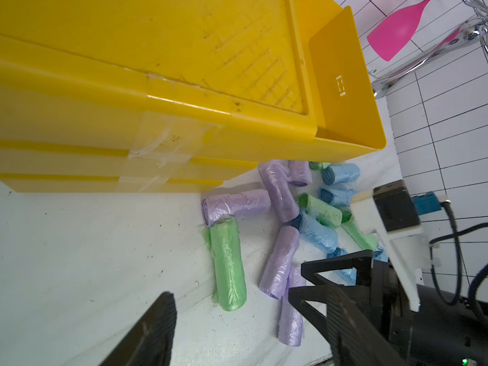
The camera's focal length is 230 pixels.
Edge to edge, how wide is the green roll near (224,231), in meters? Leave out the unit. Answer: 0.038
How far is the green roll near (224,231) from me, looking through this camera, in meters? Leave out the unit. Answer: 0.320
